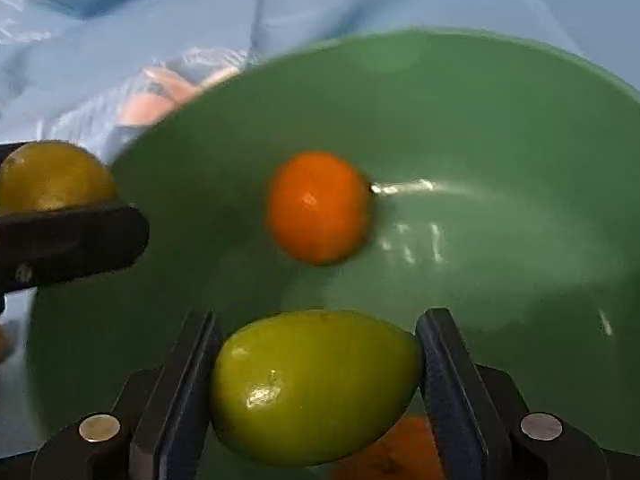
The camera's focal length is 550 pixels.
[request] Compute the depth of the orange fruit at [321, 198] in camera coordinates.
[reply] 0.216 metres
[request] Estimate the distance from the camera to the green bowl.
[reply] 0.208 metres
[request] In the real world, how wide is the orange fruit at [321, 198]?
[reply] 0.042 metres
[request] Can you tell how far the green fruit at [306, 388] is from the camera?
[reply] 0.093 metres
